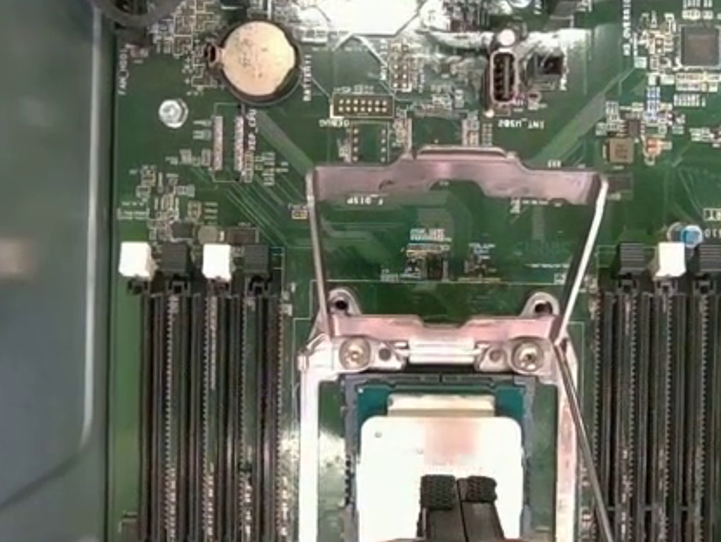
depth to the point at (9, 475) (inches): 6.1
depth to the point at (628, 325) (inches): 7.3
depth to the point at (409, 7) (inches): 7.4
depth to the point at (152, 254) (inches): 7.6
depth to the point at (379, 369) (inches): 7.3
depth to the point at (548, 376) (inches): 7.3
